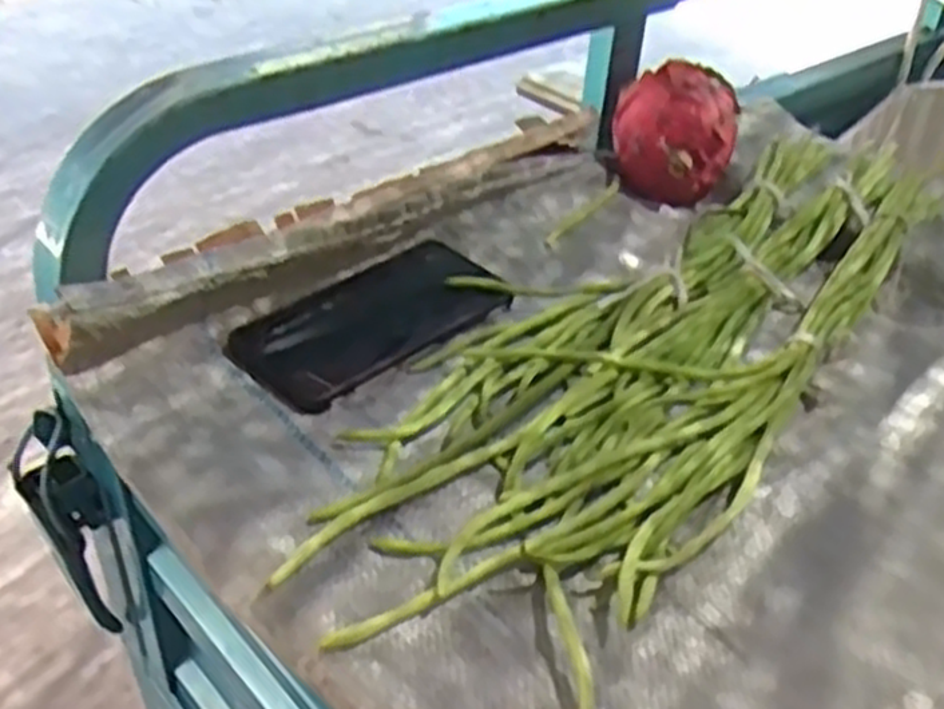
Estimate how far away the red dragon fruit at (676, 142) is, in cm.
76.6
